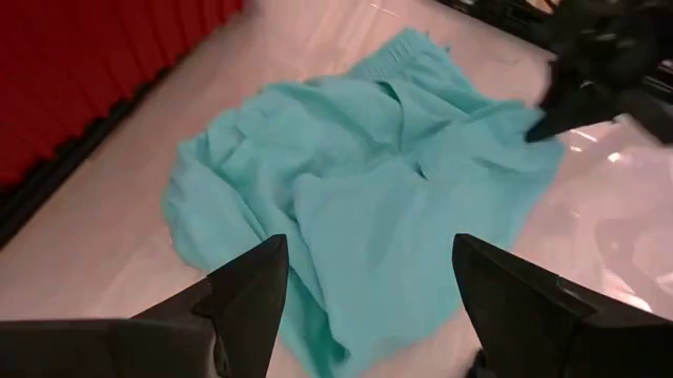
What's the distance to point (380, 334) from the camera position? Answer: 0.305 meters
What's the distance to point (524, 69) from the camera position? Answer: 0.570 meters
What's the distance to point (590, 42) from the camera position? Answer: 0.288 meters
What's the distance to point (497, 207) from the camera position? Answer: 0.383 meters
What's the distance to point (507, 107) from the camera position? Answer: 0.395 meters
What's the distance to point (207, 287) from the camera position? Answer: 0.070 meters
